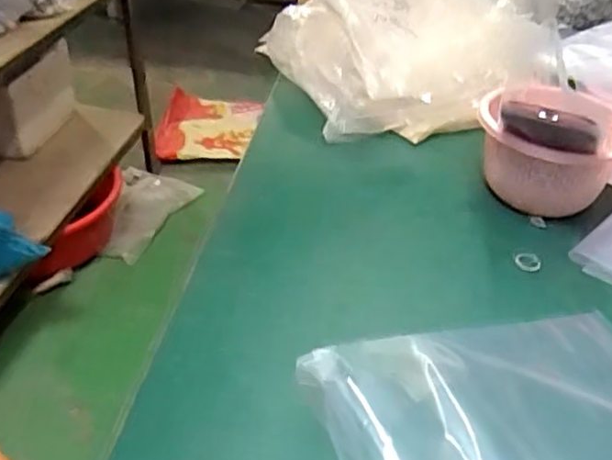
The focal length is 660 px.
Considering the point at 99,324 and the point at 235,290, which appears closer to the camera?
the point at 235,290

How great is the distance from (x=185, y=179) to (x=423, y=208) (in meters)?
1.378

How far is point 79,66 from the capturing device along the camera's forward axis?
2520 mm

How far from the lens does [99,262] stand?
162.2 cm

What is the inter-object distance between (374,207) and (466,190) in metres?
0.099

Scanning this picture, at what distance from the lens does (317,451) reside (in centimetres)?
41.9

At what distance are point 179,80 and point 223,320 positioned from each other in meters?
2.287

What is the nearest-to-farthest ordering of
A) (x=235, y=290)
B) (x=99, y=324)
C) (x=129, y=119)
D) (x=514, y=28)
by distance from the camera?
(x=235, y=290), (x=514, y=28), (x=99, y=324), (x=129, y=119)

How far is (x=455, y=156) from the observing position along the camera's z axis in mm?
713

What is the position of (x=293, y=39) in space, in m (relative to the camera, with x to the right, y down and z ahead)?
(-0.016, -0.253, 0.876)

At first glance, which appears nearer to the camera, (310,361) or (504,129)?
(310,361)

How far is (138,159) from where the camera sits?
194.8 cm

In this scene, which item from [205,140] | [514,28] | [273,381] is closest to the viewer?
[273,381]

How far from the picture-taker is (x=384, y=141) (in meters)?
0.737

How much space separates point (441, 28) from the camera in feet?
2.552

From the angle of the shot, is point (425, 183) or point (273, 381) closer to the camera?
point (273, 381)

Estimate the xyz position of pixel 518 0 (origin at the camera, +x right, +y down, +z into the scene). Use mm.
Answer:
(307, -331, 931)

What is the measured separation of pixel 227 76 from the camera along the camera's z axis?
101.41 inches

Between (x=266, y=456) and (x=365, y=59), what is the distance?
42.7 centimetres

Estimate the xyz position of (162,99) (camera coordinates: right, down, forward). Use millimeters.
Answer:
(-473, -434, 2212)

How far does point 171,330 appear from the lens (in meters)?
0.497

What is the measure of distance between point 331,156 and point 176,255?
1015 millimetres

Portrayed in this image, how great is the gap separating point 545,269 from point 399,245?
12.8cm
